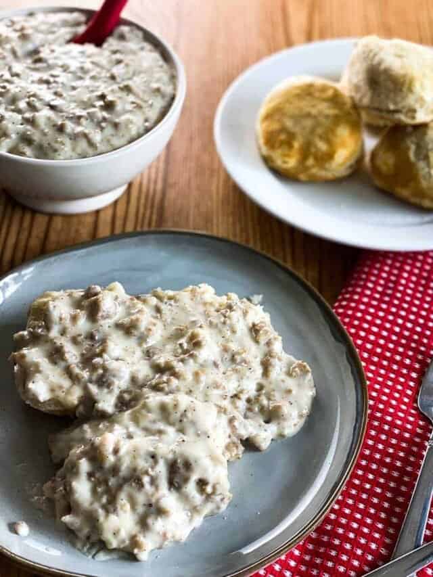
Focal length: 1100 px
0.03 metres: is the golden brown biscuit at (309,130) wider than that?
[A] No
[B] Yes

B

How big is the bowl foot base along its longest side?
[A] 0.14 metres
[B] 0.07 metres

B

